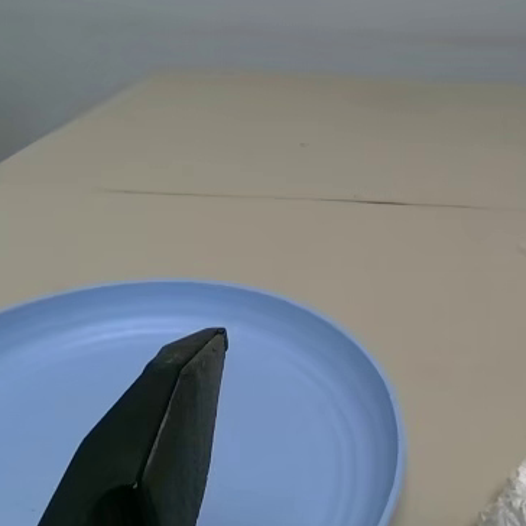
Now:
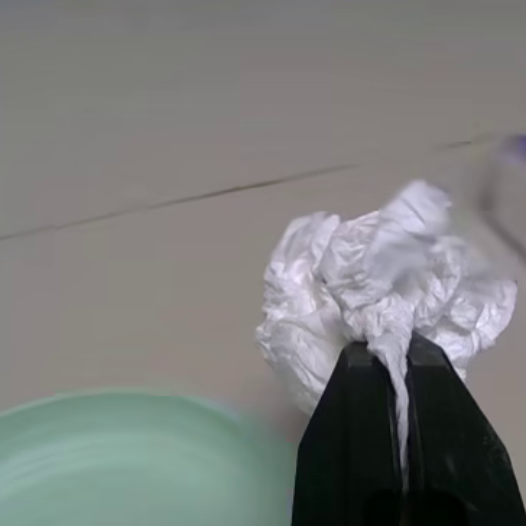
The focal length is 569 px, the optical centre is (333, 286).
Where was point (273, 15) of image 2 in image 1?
[439, 107]
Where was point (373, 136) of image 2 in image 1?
[505, 192]
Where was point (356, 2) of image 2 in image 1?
[516, 111]
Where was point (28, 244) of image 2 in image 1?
[187, 200]
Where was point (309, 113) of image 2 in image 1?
[451, 169]
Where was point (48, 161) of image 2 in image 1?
[222, 157]
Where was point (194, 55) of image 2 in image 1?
[362, 119]
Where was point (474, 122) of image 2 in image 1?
out of view
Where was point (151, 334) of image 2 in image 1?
[263, 270]
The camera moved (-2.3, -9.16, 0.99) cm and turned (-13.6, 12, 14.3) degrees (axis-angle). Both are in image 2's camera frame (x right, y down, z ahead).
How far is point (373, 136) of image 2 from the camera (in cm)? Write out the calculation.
In image 1: (505, 192)
Lens distortion: small
Corrected for the turn = (505, 192) rotated by (13.6, -12, -14.3) degrees = (343, 25)
Disparity in y = 25 - 136 = -111 px
Pixels from centre = 25 - 286 = -261 px
Depth = (focal length × move down - pixels from centre × move ahead) / disparity = (569 × (-9.16) - (-261) × 0.99) / (-111) = (-5212.04 - (-258.39)) / (-111) = -4953.65 / (-111) = 44.6 cm
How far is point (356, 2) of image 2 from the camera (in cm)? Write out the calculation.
In image 1: (516, 111)
Lens distortion: small
Corrected for the turn = (516, 111) rotated by (13.6, -12, -14.3) degrees = (336, -70)
Disparity in y = -70 - 2 = -72 px
Pixels from centre = -70 - 286 = -356 px
Depth = (focal length × move down - pixels from centre × move ahead) / disparity = (569 × (-9.16) - (-356) × 0.99) / (-72) = (-5212.04 - (-352.44)) / (-72) = -4859.6 / (-72) = 67.5 cm
